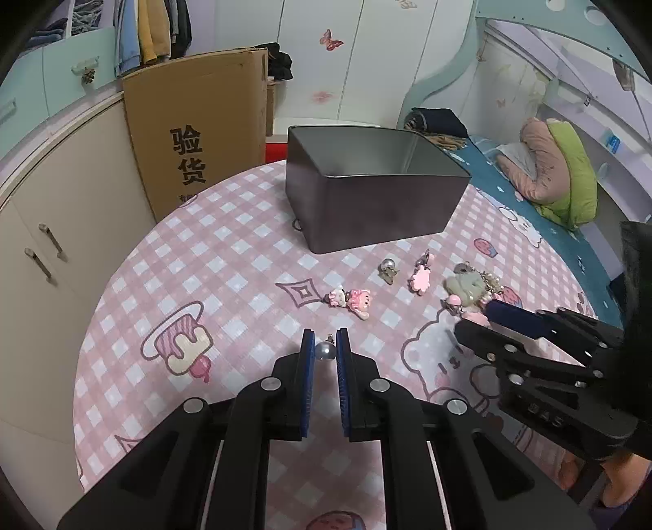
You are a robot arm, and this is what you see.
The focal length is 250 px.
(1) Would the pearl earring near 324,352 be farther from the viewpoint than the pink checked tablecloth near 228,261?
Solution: nope
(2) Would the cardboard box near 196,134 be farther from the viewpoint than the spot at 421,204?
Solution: yep
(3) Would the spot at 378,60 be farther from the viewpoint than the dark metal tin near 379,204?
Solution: yep
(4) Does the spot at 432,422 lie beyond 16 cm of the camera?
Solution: nope
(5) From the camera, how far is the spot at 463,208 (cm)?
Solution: about 27.5 cm
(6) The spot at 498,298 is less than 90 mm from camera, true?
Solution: nope
